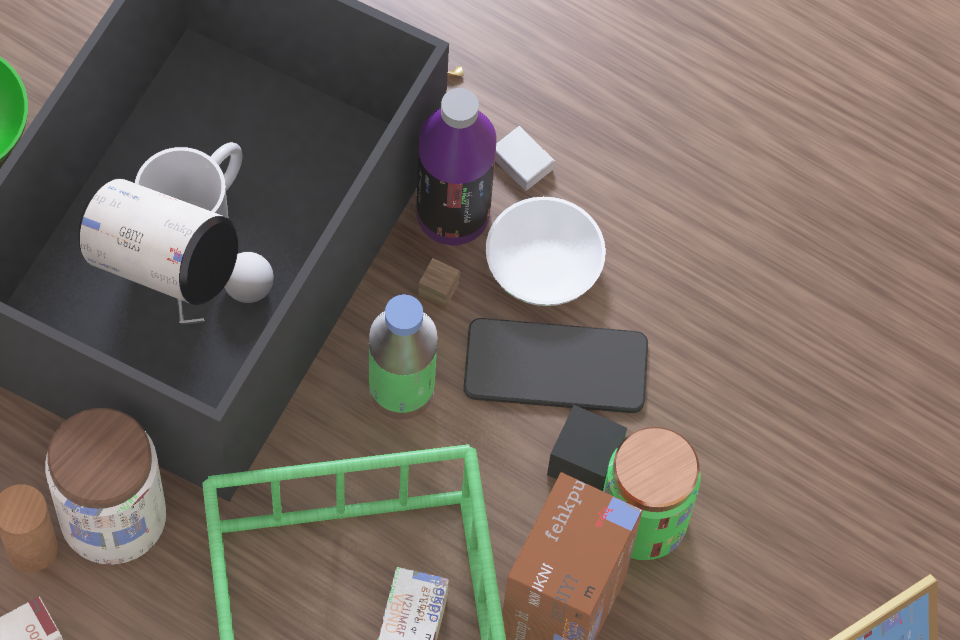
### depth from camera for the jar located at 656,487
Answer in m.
2.16 m

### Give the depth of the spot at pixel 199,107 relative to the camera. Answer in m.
2.41 m

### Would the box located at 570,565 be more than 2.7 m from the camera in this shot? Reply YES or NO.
NO

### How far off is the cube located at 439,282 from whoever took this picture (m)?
2.33 m

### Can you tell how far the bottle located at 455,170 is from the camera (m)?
2.25 m

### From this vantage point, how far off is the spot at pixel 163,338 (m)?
2.32 m

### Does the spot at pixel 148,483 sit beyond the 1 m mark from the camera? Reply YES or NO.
YES

